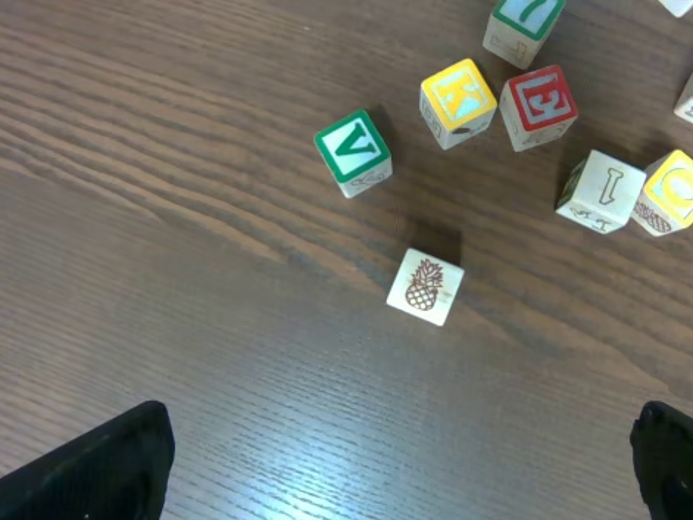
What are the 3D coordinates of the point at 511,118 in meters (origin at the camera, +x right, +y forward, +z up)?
(0.088, 0.248, 0.076)

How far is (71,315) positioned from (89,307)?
11 mm

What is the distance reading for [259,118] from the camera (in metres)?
0.28

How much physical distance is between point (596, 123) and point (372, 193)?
0.13 m

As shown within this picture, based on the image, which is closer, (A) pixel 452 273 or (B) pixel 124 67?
(A) pixel 452 273

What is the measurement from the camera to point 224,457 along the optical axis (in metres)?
0.26

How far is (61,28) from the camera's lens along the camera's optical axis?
0.31 metres

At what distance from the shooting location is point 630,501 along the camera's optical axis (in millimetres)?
233

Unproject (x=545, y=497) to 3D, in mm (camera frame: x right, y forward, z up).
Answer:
(104, 239, -125)

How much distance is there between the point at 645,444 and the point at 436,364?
172 mm

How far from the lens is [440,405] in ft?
0.82

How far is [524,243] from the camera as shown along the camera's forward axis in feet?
0.84

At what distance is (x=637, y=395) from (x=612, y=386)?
0.55 inches

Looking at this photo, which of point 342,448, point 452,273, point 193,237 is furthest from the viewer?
point 193,237

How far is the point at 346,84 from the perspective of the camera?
0.914 ft

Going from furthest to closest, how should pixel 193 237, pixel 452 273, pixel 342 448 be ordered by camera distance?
1. pixel 193 237
2. pixel 342 448
3. pixel 452 273

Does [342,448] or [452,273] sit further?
[342,448]

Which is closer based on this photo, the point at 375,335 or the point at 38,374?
the point at 375,335

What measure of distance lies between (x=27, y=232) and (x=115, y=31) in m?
0.13

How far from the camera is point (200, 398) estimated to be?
0.27 meters

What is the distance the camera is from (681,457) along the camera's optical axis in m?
0.07

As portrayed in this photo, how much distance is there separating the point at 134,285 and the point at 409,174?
16.6cm

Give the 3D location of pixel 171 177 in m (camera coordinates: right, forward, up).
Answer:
(-0.099, 0.286, 0.047)
